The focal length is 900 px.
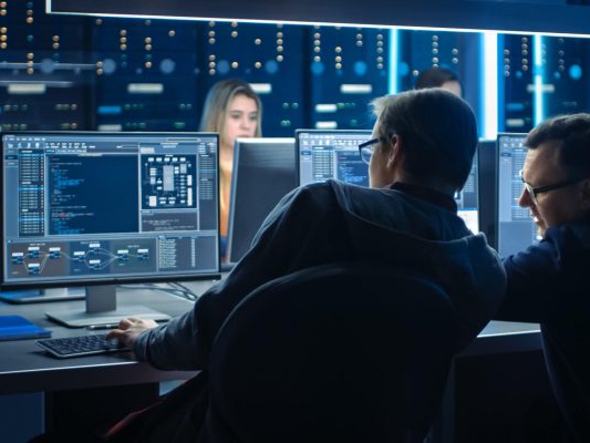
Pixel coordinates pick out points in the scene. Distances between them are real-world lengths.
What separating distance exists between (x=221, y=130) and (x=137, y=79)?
416 cm

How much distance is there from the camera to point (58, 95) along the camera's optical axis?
7801 mm

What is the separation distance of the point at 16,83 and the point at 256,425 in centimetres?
732

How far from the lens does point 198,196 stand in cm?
228

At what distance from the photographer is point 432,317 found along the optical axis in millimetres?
1259

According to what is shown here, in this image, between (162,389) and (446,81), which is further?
(446,81)

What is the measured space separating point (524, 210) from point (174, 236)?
3.63 ft

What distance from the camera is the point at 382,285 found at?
48.0 inches

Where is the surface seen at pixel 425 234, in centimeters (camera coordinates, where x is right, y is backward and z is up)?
(21, -143, -2)

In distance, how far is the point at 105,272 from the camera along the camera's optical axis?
2.21m

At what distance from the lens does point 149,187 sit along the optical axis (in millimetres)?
2236

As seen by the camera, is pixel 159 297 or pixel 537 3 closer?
pixel 159 297

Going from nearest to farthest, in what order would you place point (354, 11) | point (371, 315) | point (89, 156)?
1. point (371, 315)
2. point (89, 156)
3. point (354, 11)

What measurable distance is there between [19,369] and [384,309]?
77cm

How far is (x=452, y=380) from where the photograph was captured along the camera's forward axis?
90.3 inches

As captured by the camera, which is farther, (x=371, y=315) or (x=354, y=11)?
(x=354, y=11)

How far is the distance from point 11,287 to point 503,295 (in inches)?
46.6

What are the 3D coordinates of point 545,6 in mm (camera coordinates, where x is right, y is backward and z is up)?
(847, -3019, 730)

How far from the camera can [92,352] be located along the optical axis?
178cm

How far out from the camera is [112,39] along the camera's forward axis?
8.06m

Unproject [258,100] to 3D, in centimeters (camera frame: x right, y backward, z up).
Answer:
(-18, -442, 59)

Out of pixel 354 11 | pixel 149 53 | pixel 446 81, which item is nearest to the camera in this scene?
pixel 354 11

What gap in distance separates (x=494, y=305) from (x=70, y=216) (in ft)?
3.62
